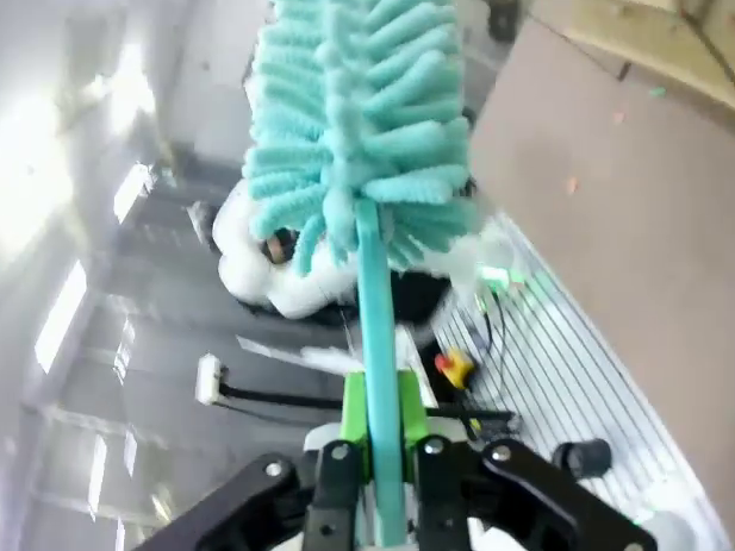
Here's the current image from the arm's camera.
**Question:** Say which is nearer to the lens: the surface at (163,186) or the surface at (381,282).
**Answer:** The surface at (381,282)

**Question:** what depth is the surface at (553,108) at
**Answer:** About 79.4 cm

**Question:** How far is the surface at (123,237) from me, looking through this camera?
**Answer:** About 366.8 cm

